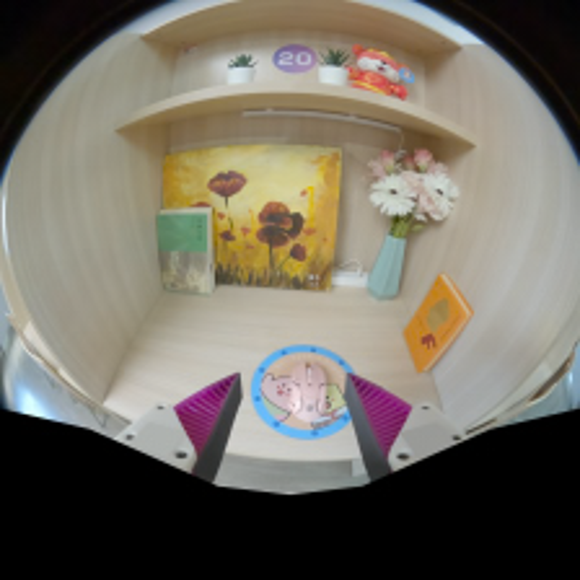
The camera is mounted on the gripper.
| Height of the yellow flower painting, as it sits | 379 mm |
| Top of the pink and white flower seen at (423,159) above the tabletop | 436 mm |
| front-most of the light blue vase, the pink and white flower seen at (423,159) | The pink and white flower |
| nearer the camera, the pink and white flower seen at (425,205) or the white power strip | The pink and white flower |
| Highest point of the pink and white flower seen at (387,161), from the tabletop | 407 mm |
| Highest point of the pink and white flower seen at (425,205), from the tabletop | 371 mm |
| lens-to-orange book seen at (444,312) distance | 383 mm |
